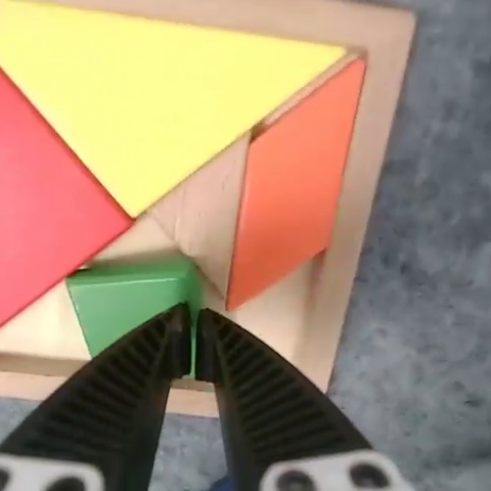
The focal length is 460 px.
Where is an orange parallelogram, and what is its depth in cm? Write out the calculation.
Location: (291, 194)
Opposite edges: (245, 174), (339, 193)
Apparent size = √((339 − 245)² + (193 − 174)²) = 96 px
Physical size ≈ 2.6 cm
Depth = focal length × physical size / apparent size = 460 × 2.6 / 96 = 12.5 cm
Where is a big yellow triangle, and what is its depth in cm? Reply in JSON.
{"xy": [147, 102], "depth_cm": 11.7}
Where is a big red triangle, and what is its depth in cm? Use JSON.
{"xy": [4, 194], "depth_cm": 12.4}
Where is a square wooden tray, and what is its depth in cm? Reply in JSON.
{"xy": [381, 153], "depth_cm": 12.3}
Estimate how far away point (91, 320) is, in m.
0.131
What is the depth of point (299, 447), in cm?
8.1
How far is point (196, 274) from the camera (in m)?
0.132
